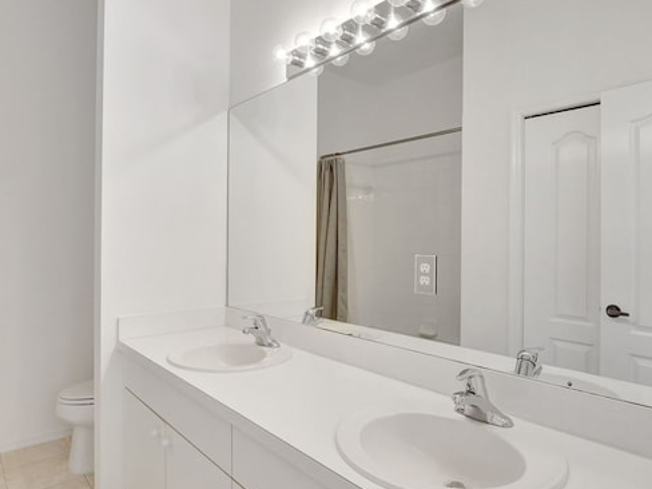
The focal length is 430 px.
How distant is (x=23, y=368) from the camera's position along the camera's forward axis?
2430 millimetres

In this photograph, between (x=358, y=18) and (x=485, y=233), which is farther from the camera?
(x=358, y=18)

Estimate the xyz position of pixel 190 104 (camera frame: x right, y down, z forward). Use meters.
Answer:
(-0.66, -0.68, 2.09)

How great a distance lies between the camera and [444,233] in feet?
4.37

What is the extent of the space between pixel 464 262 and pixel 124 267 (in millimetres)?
1414

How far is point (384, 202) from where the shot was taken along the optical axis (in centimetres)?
151

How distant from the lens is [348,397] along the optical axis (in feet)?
4.02

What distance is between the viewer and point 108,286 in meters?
1.83

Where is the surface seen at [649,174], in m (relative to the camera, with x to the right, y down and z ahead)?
(0.69, -0.15, 0.94)

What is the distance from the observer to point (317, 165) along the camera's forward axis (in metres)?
1.77

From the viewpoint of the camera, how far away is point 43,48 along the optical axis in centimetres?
247

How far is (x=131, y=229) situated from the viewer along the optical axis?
1.89 m

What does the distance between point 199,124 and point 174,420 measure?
1.37 m

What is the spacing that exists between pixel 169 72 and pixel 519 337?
184 centimetres

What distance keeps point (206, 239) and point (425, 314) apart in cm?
121

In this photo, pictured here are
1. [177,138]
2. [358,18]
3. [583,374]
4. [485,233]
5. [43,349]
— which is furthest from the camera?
[43,349]

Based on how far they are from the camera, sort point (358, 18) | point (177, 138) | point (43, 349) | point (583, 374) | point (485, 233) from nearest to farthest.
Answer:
point (583, 374)
point (485, 233)
point (358, 18)
point (177, 138)
point (43, 349)

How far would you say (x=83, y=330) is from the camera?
2631mm

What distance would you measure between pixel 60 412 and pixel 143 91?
1.62 meters

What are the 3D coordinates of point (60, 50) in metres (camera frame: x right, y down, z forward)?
(-1.57, -1.15, 2.53)

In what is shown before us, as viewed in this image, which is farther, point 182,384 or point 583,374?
point 182,384

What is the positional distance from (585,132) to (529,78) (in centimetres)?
21

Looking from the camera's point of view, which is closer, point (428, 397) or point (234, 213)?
point (428, 397)
